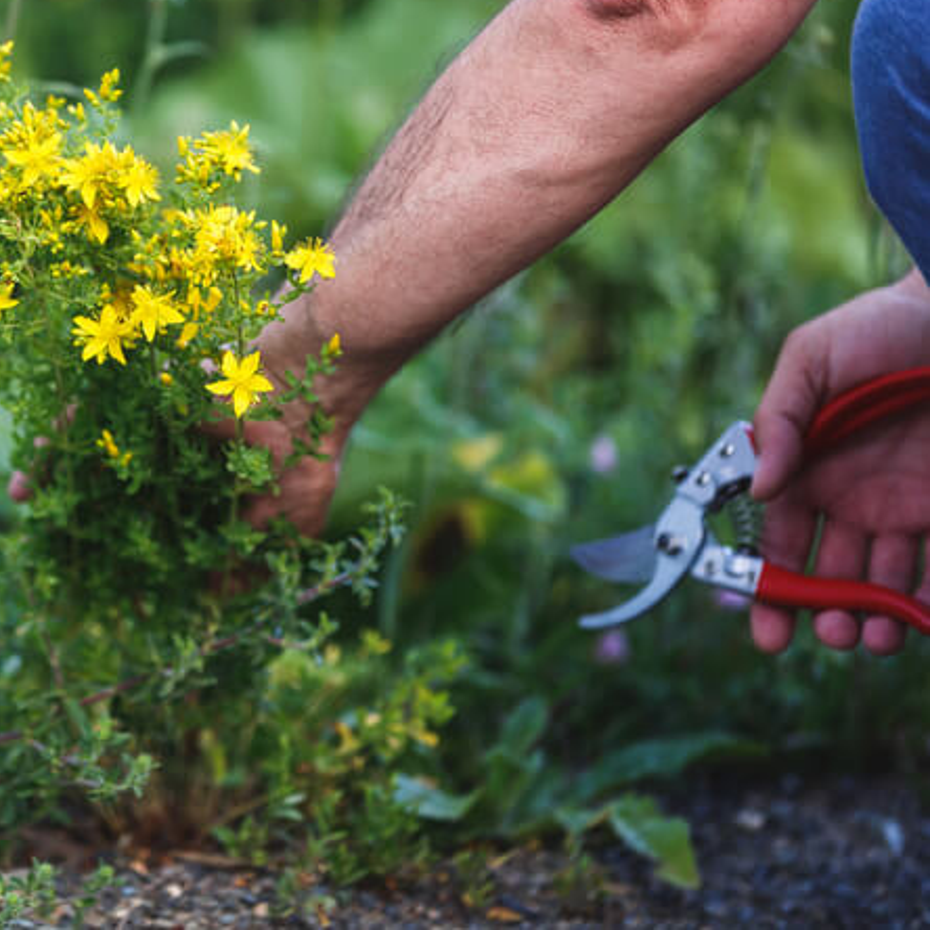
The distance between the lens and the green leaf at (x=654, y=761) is 44.9in.
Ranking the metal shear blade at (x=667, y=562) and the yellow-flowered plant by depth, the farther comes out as the metal shear blade.
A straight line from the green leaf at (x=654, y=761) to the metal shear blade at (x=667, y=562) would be 5.8in long.
